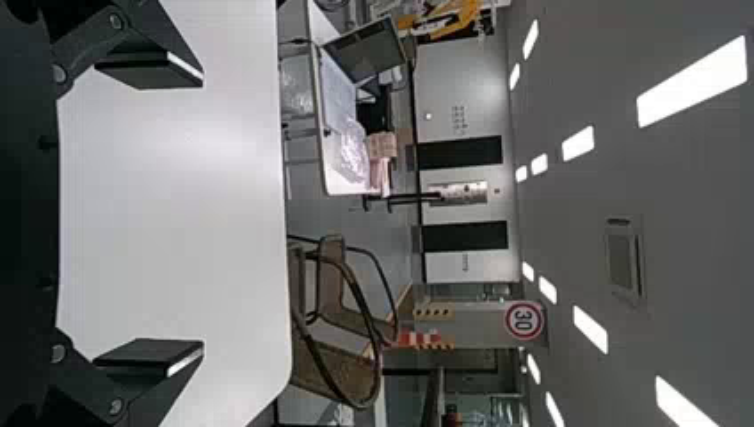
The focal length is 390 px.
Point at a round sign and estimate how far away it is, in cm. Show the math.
Position in the image: (525, 317)
Edges: (524, 301), (524, 340)
Apparent size = 340 - 301 = 39 px
True size ~ 47.1 cm
Distance from the camera = focal length * true size / apparent size = 390 * 47.1 / 39 = 471.0 cm
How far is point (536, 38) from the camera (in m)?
6.691
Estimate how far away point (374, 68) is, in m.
1.425
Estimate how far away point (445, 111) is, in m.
8.736
